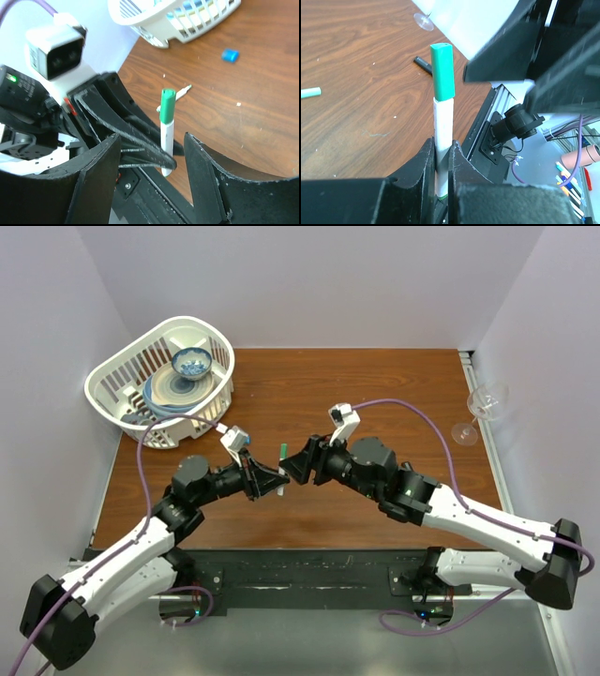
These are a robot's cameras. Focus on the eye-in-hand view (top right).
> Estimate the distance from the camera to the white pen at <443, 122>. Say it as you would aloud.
Four inches
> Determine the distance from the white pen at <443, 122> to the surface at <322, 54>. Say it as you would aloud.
Fourteen inches
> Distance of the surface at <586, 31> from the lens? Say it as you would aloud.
Five inches
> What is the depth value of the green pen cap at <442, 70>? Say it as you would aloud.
Four inches
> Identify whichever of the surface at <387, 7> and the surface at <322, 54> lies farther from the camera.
The surface at <387, 7>
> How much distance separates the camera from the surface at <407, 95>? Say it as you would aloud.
Seventeen inches
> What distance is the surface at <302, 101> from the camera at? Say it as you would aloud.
Eleven inches
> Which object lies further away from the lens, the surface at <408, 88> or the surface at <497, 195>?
The surface at <408, 88>
